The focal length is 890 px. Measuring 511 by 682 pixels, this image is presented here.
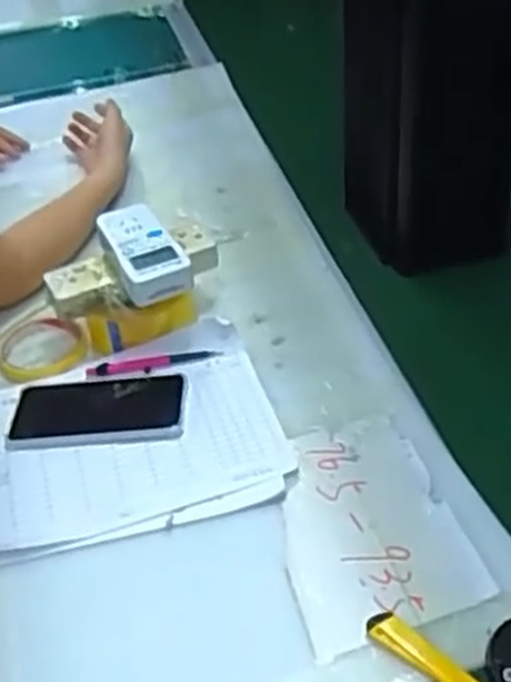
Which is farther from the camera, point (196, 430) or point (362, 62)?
point (362, 62)

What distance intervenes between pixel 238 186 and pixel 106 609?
63.2 cm

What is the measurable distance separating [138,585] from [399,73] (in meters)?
0.650

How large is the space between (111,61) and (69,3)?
285 mm

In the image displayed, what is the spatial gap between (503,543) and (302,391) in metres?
0.247

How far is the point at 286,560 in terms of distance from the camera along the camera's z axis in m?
0.718

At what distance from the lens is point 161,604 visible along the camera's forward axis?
709 millimetres

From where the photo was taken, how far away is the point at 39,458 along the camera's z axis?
82.9 centimetres

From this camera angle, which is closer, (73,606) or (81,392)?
(73,606)

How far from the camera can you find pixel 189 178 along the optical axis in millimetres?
1214

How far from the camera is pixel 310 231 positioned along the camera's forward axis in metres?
1.082

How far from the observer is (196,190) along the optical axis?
1.177 metres

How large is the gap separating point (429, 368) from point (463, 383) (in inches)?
2.28

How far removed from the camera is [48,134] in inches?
51.06

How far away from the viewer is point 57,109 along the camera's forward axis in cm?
133.9

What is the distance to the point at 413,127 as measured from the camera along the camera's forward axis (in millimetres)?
1068

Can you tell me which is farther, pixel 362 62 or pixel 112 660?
pixel 362 62

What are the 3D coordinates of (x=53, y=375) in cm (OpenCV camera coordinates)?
(-19.6, 3.3, 89.4)

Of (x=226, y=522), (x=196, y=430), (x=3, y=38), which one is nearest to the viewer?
(x=226, y=522)

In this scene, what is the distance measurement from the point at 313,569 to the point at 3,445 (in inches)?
12.43

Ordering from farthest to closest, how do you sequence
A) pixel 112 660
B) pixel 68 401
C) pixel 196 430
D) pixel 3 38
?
pixel 3 38 > pixel 68 401 > pixel 196 430 > pixel 112 660

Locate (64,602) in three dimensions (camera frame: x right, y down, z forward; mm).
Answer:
(-147, 202, 720)

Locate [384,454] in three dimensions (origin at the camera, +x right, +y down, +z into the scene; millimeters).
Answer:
(114, 99, 786)
